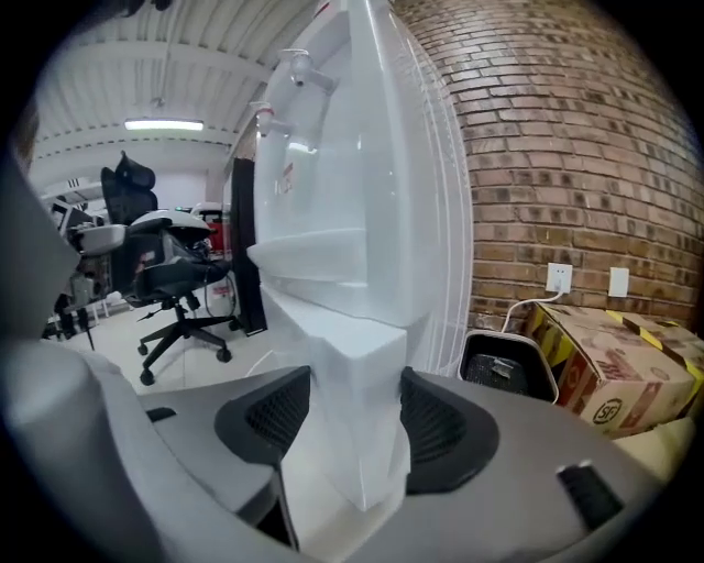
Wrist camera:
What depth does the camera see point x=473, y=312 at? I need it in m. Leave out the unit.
0.51
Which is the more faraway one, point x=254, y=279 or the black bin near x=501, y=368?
point x=254, y=279
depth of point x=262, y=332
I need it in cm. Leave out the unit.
92
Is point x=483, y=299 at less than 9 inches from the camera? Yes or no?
no
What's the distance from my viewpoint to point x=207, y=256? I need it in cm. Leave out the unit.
64
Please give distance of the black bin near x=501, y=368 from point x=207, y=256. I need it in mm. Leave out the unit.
1176
